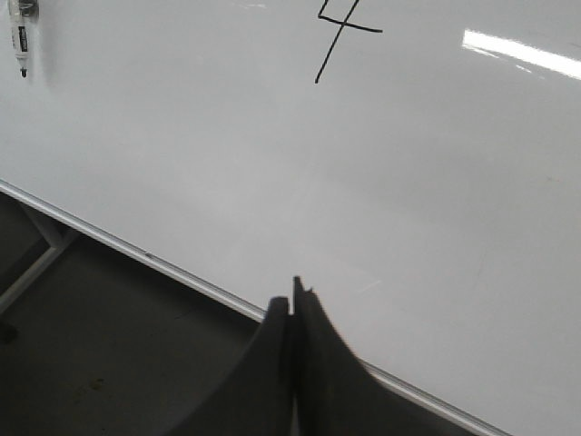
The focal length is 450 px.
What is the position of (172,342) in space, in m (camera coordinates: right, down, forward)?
(-0.305, 0.359, 1.193)

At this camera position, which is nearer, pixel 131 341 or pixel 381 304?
pixel 381 304

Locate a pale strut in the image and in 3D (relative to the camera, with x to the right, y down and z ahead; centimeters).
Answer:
(44, 261), at (-68.5, 15.0, 126.8)

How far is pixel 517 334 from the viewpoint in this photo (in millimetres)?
404

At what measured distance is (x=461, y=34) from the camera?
1.180ft

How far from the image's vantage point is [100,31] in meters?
0.497

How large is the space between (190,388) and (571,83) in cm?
106.3

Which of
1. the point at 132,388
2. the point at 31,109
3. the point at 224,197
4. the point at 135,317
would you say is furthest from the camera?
the point at 135,317

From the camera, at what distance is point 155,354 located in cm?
117.8

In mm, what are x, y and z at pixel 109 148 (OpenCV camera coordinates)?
(-213, -71, 538)

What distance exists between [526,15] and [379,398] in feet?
1.182

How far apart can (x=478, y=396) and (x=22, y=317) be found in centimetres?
121.6

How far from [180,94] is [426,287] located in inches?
12.58

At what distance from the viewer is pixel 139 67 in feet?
1.609

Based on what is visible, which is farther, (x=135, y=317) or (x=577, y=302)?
(x=135, y=317)

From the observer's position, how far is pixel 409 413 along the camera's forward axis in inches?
2.61

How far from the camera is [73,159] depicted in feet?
1.856

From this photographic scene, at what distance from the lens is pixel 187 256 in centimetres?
53.7
